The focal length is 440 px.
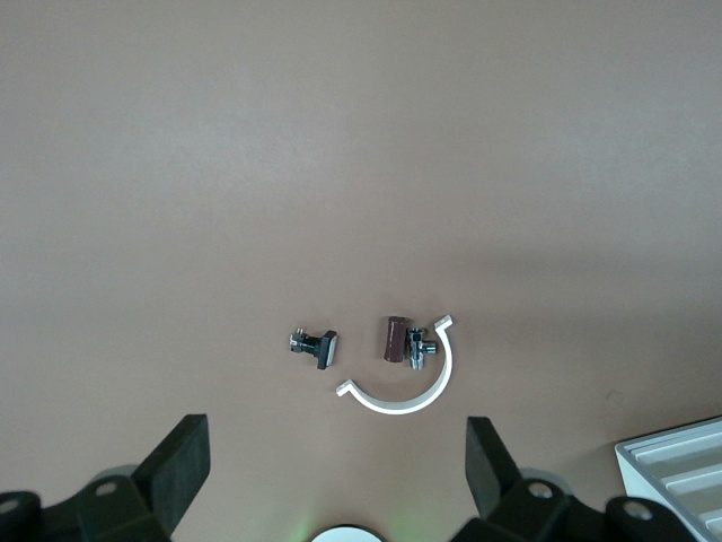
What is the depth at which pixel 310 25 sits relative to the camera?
1.869 feet

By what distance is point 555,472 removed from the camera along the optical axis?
672mm

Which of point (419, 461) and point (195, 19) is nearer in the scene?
point (195, 19)

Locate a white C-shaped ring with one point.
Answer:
(396, 408)

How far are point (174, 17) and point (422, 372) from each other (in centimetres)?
59.7

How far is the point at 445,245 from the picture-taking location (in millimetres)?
616

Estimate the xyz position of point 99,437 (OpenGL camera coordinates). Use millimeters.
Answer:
(-422, -258, -691)

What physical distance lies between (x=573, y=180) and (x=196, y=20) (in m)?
0.548

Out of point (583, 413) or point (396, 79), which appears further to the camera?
point (583, 413)

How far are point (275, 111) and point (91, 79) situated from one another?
25.7 cm

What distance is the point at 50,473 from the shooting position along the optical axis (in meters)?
0.707

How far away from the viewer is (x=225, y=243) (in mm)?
627

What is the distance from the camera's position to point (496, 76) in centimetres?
57.3

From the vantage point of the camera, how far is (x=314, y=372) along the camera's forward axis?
0.658 m

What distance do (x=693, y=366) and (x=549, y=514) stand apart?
27.54 inches

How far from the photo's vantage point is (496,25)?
1.842 ft

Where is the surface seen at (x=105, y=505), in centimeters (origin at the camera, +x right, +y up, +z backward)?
(-5.9, -5.2, -9.8)

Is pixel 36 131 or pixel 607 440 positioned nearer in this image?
pixel 36 131
